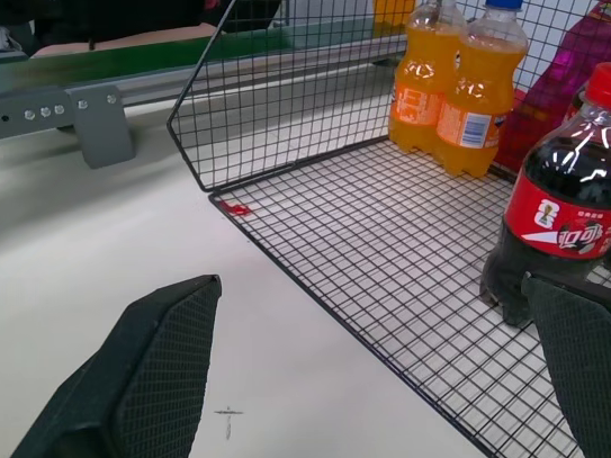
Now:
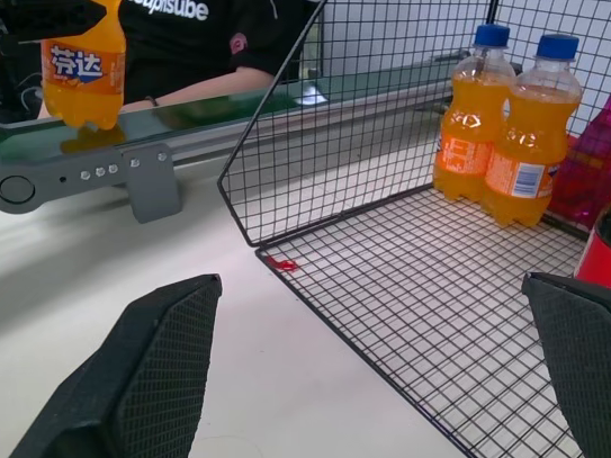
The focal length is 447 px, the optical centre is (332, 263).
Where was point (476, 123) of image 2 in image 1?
[429, 73]
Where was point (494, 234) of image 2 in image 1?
[443, 184]
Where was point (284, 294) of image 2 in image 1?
[237, 238]
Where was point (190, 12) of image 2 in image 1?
out of view
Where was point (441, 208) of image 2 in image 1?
[395, 159]
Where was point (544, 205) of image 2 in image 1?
[491, 156]
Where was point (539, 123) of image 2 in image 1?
[487, 73]
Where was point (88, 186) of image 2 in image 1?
[33, 126]
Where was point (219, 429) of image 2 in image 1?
hidden
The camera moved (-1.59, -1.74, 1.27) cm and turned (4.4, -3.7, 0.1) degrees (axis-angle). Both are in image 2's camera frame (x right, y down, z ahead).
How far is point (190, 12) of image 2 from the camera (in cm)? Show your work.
Match in image 1: out of view, so can't triangulate
Depth by eye ≈ 80.3 cm
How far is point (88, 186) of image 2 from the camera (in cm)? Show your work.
Match in image 1: (33, 126)
Lens distortion: small
With the camera's turn undone = (33, 126) rotated by (-4.4, 3.7, -0.1) degrees = (78, 168)
Disparity in y = 168 − 186 = -18 px
Pixels from centre = 168 − 263 = -95 px
Depth = (focal length × move down − pixels from centre × move ahead) ÷ disparity = (447 × (-1.74) − (-95) × 1.27) ÷ (-18) = (-777.78 − (-120.65)) ÷ (-18) = -657.13 ÷ (-18) = 36.5 cm
